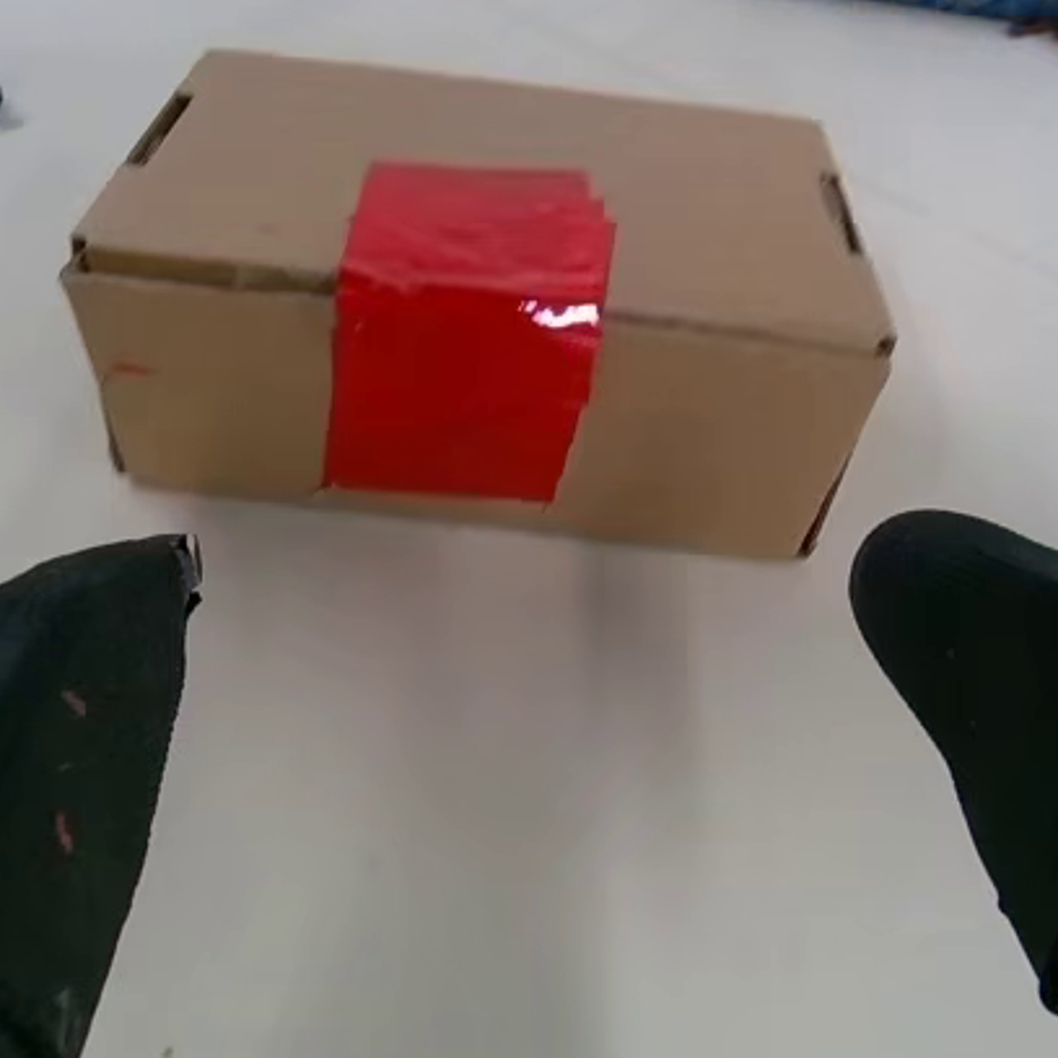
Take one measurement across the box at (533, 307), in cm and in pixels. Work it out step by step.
True size ≈ 13.6 cm
Edge pixels: (73, 253), (889, 350)
Size in pixels = √((889 − 73)² + (350 − 253)²) = 822 px
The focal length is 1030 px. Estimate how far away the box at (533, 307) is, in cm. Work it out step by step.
Distance = focal length × true size ÷ size in pixels = 1030 × 13.6 ÷ 822 = 17.0 cm
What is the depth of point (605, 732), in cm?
17.3
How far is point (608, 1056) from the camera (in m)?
0.14
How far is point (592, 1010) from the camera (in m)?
0.14
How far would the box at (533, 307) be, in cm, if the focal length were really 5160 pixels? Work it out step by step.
Distance = focal length × true size ÷ size in pixels = 5160 × 13.6 ÷ 822 = 85.4 cm
